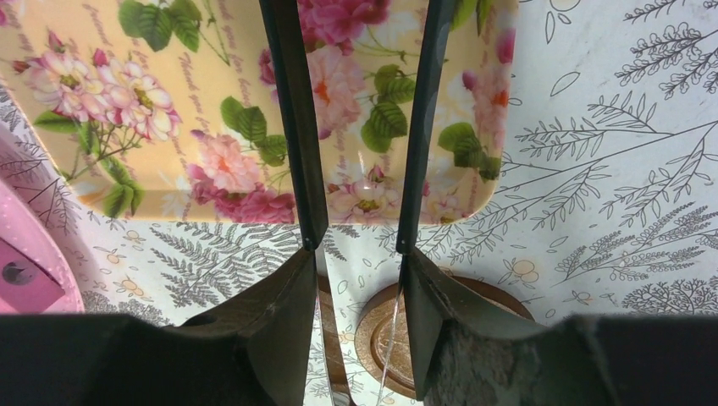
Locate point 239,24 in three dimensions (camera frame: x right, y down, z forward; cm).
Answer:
(-4.8, -7.1, 14.0)

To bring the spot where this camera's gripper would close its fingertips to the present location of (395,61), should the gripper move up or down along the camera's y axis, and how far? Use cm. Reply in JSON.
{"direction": "up", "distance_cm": 7.4}

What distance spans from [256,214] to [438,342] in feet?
0.412

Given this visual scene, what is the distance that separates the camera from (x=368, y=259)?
0.201 meters

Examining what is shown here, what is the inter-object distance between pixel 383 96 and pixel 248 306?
3.90 inches

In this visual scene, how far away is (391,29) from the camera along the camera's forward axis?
0.133 metres

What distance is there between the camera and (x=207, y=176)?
186mm

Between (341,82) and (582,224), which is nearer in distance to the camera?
(341,82)

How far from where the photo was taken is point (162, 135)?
0.176 m

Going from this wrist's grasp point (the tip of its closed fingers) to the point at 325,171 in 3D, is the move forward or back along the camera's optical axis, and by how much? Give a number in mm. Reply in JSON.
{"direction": "forward", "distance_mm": 22}

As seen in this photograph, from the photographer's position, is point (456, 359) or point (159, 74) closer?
point (456, 359)

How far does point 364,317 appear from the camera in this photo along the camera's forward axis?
0.704ft

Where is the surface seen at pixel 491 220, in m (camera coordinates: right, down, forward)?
(0.061, 0.006, 0.174)

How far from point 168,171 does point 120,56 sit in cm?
5.7

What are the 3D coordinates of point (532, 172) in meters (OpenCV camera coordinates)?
(0.073, -0.015, 0.157)

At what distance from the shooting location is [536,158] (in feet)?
0.504

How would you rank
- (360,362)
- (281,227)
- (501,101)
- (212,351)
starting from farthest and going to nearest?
(360,362)
(281,227)
(501,101)
(212,351)

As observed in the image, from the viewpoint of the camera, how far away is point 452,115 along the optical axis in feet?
0.482

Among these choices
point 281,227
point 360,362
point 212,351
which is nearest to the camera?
point 212,351

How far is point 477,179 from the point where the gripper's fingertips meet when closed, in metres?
0.057

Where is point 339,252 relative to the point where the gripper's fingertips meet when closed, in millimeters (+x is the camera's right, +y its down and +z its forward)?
(-12, 7, 53)

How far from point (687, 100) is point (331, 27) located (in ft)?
0.436

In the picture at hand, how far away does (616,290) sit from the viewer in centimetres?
18.3

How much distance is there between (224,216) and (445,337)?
0.142 meters

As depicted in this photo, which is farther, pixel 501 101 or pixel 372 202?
pixel 372 202

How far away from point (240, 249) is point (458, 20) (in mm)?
164

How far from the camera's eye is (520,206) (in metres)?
0.167
